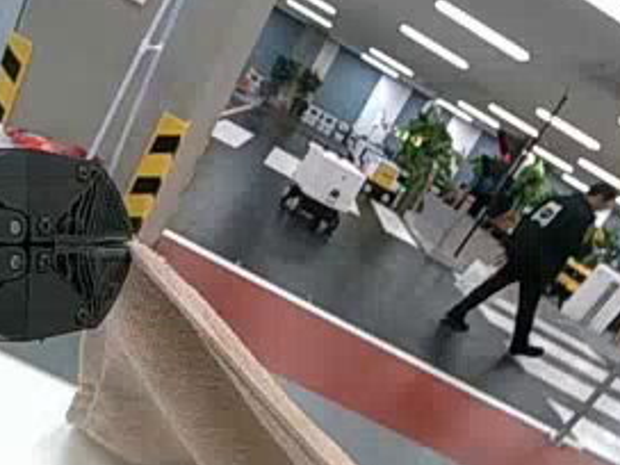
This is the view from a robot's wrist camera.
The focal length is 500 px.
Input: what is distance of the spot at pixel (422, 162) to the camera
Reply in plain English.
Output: Somewhere near 7.91 metres.
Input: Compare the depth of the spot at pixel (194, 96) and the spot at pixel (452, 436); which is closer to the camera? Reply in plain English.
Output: The spot at pixel (194, 96) is closer.
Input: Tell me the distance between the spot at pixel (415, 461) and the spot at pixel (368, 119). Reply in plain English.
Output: Somewhere around 7.36 metres.
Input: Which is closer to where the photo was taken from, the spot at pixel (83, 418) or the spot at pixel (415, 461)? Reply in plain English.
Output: the spot at pixel (83, 418)
